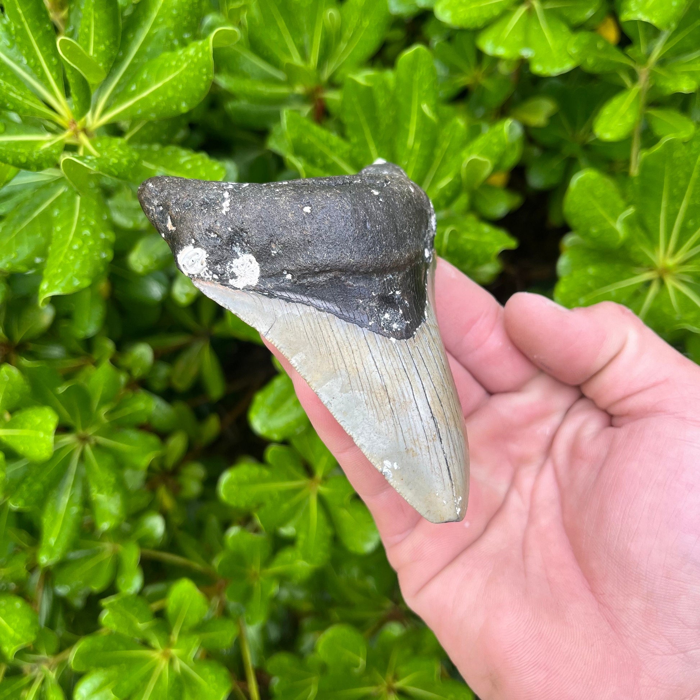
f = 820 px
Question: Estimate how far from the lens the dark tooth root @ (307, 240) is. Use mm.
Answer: 232 mm

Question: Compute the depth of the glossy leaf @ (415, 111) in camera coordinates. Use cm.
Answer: 27.4 cm

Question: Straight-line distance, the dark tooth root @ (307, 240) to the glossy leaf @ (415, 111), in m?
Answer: 0.073 m

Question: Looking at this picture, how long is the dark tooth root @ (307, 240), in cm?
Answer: 8.3 cm

